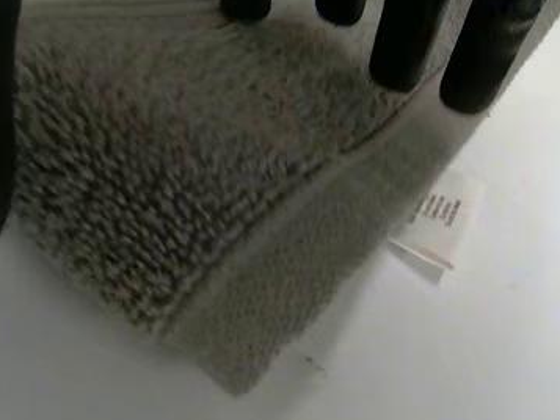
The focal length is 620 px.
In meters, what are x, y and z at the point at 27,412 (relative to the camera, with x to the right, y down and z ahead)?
(-0.046, 0.037, 0.109)

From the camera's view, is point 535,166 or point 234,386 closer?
point 234,386

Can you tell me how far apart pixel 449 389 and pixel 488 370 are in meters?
0.016

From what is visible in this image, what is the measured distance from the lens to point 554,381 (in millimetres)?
170

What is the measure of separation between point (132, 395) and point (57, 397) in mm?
14

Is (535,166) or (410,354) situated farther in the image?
(535,166)

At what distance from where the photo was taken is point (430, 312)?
16.3 centimetres

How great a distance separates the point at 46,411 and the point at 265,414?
0.044m

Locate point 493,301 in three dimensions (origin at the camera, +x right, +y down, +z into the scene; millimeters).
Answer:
(59, 26, 176)

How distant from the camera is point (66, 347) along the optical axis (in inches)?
4.63

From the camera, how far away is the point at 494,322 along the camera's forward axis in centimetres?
17.2

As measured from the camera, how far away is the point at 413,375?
0.150 metres

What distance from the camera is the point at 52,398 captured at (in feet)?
0.367

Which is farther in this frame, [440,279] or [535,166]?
[535,166]

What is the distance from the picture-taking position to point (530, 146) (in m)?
0.235

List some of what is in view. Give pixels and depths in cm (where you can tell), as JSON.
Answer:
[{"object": "small white label", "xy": [436, 223], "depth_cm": 18.4}, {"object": "towel", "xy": [160, 171]}]

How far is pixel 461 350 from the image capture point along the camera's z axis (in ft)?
0.528
